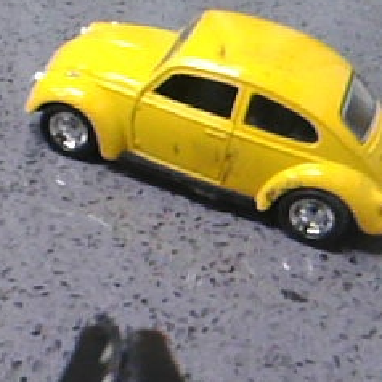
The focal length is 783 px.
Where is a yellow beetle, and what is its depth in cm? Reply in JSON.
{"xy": [233, 125], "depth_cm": 19.8}
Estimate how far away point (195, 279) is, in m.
0.189
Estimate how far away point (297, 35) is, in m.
0.211
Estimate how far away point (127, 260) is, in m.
0.191
